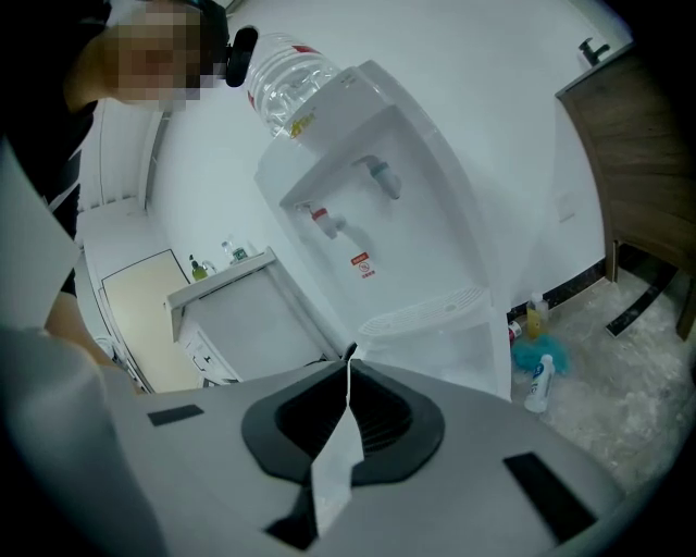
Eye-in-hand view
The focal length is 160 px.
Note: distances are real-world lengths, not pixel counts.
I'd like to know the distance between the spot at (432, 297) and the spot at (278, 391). 0.269 m.
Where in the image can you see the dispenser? (381, 217)
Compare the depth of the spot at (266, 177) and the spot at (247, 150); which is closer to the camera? The spot at (266, 177).
